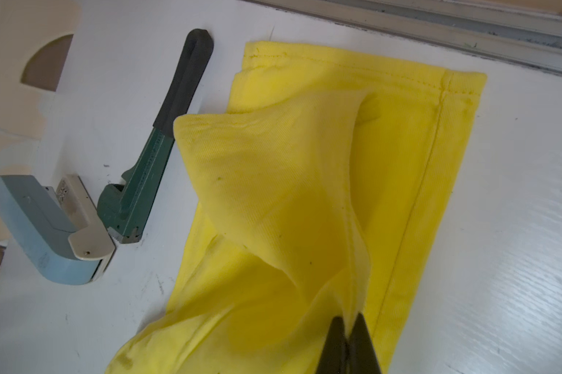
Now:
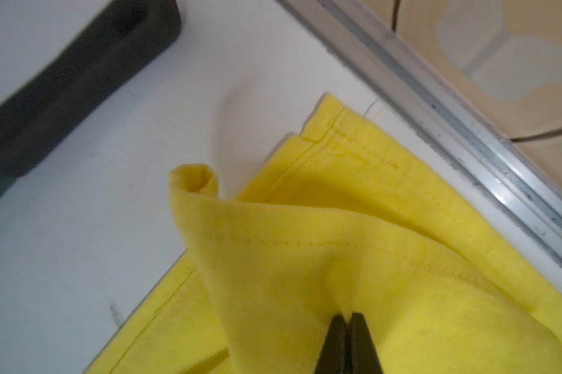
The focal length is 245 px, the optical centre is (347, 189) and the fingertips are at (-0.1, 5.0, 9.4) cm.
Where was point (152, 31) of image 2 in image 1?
[199, 48]
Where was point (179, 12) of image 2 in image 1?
[210, 35]
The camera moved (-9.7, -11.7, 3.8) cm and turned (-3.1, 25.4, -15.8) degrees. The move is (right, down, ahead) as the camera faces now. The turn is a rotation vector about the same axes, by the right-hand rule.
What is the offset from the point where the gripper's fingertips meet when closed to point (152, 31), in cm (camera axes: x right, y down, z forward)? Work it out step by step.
In image 1: (199, 48)
Lens distortion: small
Corrected for the turn = (199, 48) rotated by (3.1, -25.4, 15.8) degrees = (51, -120)
Parallax in y = -120 - 31 = -151 px
Pixels from centre = -120 - 189 = -309 px
Depth = (focal length * move down - pixels from centre * move ahead) / parallax = (245 * (-11.7) - (-309) * 3.8) / (-151) = (-2866.5 - (-1174.2)) / (-151) = -1692.3 / (-151) = 11.2 cm
Right of the camera ≈ -8.9 cm
Down from the camera ≈ -6.7 cm
From the fingertips = (right, down, depth) - fingertips = (-8.9, -6.7, 11.2) - (-0.1, 5.0, 9.4) = (-8.8, -11.7, 1.8) cm
Between the fingers? no
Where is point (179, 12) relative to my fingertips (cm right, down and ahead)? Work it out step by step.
In image 1: (210, 35)
Lens distortion: small
Corrected for the turn = (210, 35) rotated by (3.1, -25.4, 15.8) degrees = (80, -126)
Parallax in y = -126 - 12 = -138 px
Pixels from centre = -126 - 189 = -315 px
Depth = (focal length * move down - pixels from centre * move ahead) / parallax = (245 * (-11.7) - (-315) * 3.8) / (-138) = (-2866.5 - (-1197)) / (-138) = -1669.5 / (-138) = 12.1 cm
Right of the camera ≈ -8.3 cm
Down from the camera ≈ -8.2 cm
From the fingertips = (right, down, depth) - fingertips = (-8.3, -8.2, 12.1) - (-0.1, 5.0, 9.4) = (-8.2, -13.2, 2.7) cm
Between the fingers? no
